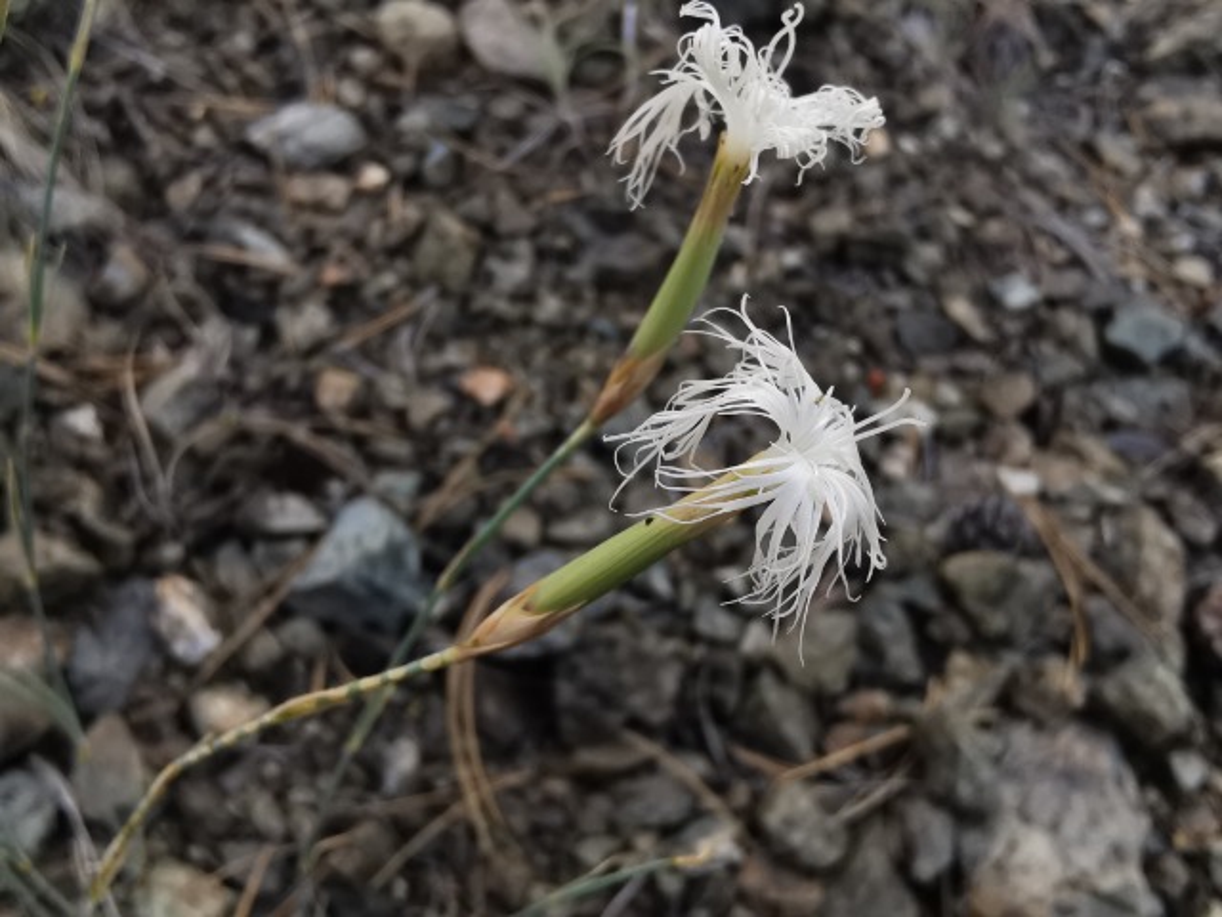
the green stem at (606, 404)/the green flower stalk at (772, 482) farther from lens: the green stem
range the green stem at (606, 404) to the green flower stalk at (772, 482): 3.4 centimeters
